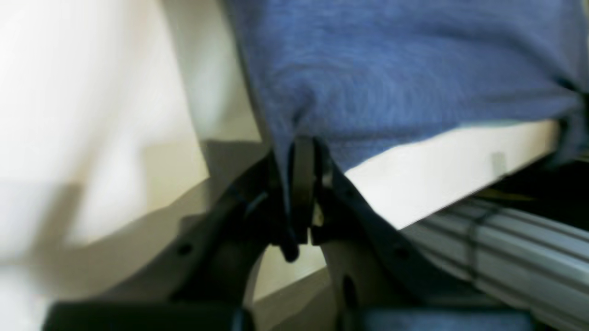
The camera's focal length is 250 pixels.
1. How much distance separates the camera from pixel 387,99? A rough figure will do.
Somewhere near 16 cm.
2. Estimate the camera's range to pixel 557,256. A rough figure will do.
Approximately 19 cm.
3. Tell me how far it is between pixel 557,256 and pixel 248,132. A rough figure will do.
The distance is about 25 cm.
4. Distance between pixel 387,99 and pixel 215,37 please
A rough figure will do.
About 11 cm, straight-line.
5. Which is further into the scene, pixel 248,132 or pixel 470,253?
Pixel 470,253, by depth.
6. What distance is pixel 449,225 from the camera at? A rough figure will do.
About 24 cm.
7. How far is pixel 449,225 located from pixel 219,56? A rough figure will do.
My estimate is 25 cm.
8. Could you estimate how far pixel 219,56 is from the camera? A rough figure will do.
Somewhere near 13 cm.
